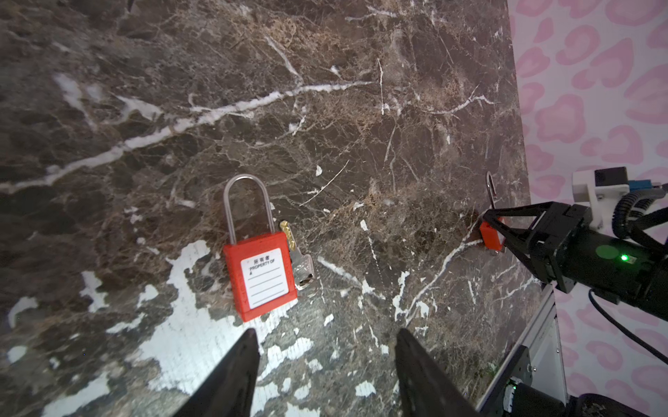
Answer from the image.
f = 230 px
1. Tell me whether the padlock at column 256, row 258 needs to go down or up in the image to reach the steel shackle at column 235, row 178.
Up
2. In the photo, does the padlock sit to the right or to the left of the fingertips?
Left
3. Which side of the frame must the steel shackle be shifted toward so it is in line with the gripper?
Right
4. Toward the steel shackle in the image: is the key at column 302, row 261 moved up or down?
Up
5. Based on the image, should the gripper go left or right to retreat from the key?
Right
